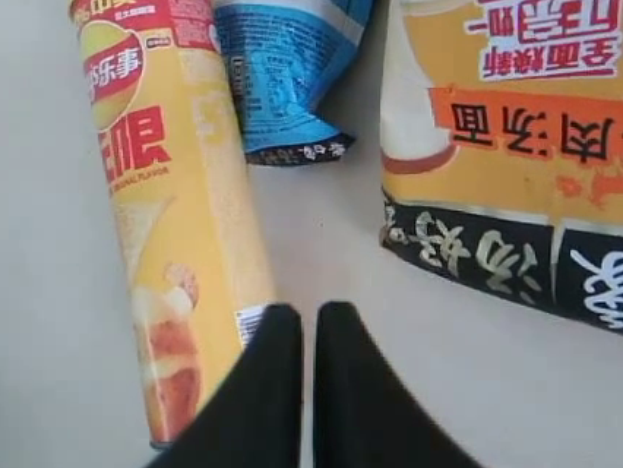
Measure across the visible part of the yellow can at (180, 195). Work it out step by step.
Physical size ≈ 5.9 cm
Edge pixels: (114, 209), (247, 183)
Apparent size = √((247 − 114)² + (209 − 183)²) = 136 px
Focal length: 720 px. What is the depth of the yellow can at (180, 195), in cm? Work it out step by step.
Depth = focal length × physical size / apparent size = 720 × 5.9 / 136 = 31.2 cm
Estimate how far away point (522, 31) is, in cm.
20.6
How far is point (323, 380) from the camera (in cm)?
9.2
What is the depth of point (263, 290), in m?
0.308
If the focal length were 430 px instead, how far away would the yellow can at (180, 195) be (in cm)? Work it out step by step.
Depth = focal length × physical size / apparent size = 430 × 5.9 / 136 = 18.7 cm
